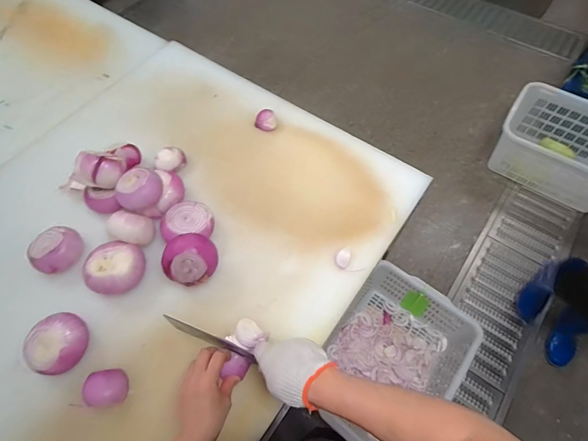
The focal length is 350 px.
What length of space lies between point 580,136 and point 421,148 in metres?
0.690

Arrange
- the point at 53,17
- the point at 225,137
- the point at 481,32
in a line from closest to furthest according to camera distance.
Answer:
the point at 225,137 → the point at 53,17 → the point at 481,32

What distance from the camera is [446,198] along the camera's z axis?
1585mm

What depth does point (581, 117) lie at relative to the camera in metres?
1.552

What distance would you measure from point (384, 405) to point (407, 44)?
223.6 centimetres

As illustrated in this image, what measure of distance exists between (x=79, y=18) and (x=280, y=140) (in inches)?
30.15

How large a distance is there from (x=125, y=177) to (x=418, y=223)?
1229mm

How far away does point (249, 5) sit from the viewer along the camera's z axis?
7.743 feet

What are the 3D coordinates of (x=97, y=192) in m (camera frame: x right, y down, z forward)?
(-0.389, -0.055, 0.688)

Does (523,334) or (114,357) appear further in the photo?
(523,334)

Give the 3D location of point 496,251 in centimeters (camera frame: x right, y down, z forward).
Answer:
(85.9, 13.2, 147.3)

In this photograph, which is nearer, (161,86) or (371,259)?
(371,259)

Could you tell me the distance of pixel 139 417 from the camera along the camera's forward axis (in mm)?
575

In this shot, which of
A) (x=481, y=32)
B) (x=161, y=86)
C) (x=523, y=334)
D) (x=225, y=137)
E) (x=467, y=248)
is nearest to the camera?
(x=225, y=137)

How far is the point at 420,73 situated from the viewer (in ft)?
6.722

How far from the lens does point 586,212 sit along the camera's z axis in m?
1.526

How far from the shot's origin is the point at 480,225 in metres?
1.534

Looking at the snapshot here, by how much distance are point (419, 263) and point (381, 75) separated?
114.4 cm

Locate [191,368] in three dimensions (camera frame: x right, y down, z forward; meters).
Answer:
(-0.150, 0.216, 0.508)

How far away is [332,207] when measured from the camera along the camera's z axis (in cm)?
71.2

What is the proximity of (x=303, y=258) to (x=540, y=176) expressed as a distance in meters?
1.423

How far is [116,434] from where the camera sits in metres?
0.562

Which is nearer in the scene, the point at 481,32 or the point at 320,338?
the point at 320,338
